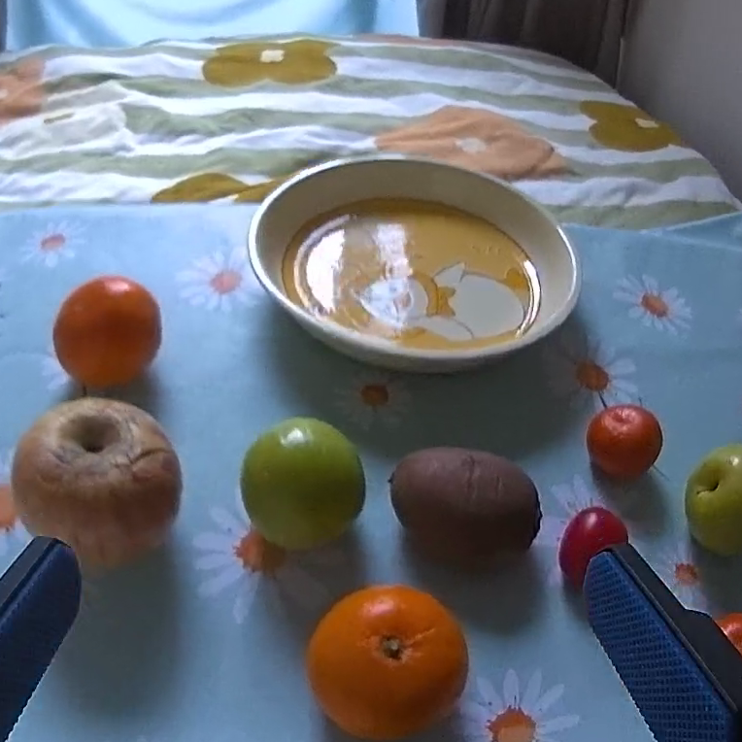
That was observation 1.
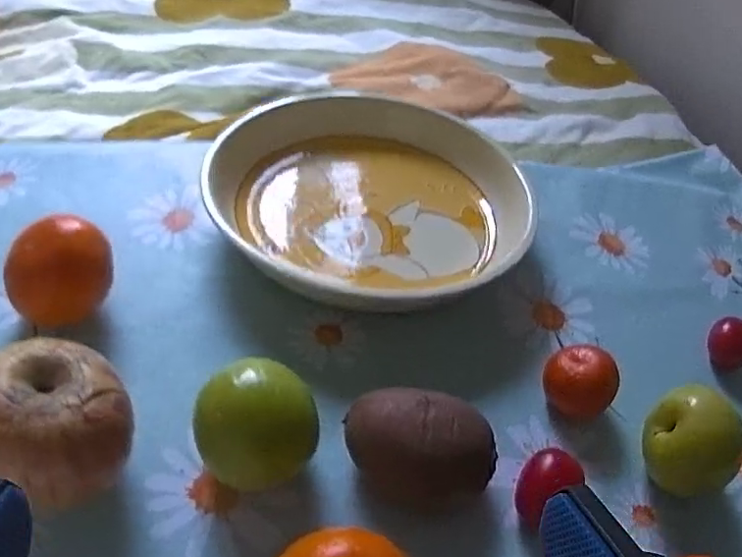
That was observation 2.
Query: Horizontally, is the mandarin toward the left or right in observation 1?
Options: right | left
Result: right
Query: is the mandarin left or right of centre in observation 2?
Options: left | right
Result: right
